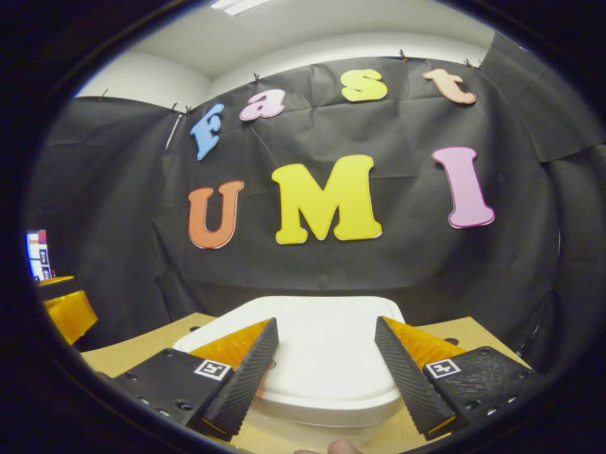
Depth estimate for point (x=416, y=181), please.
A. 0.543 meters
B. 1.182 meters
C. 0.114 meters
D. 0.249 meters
A
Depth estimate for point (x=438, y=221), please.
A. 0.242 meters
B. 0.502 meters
B
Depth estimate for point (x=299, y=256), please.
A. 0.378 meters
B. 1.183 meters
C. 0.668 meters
C
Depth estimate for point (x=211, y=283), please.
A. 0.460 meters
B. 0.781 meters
B
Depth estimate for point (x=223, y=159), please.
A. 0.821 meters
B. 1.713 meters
A
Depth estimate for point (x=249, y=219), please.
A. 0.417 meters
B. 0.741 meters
B
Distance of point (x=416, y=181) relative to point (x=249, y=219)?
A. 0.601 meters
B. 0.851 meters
A
